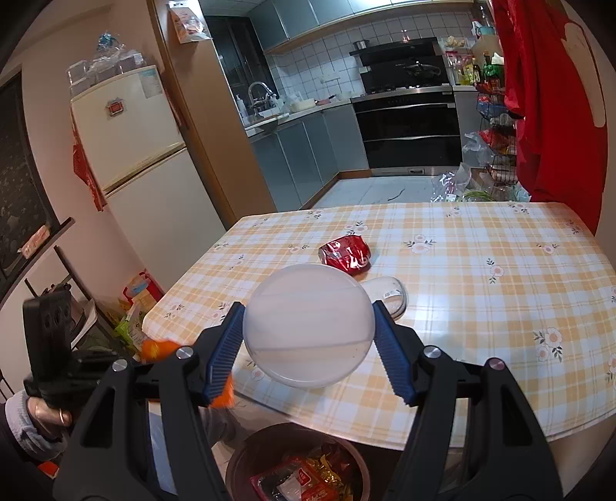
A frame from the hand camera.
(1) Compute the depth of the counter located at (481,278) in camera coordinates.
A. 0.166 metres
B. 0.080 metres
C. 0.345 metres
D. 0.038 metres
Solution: C
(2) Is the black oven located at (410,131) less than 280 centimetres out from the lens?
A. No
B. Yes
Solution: B
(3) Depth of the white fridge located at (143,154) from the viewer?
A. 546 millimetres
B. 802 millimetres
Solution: B
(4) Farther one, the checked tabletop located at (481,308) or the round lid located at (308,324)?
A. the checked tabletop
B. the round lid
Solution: A
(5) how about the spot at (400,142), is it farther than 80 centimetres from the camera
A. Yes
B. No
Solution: A
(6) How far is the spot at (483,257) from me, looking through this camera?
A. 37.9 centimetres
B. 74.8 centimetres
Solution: A
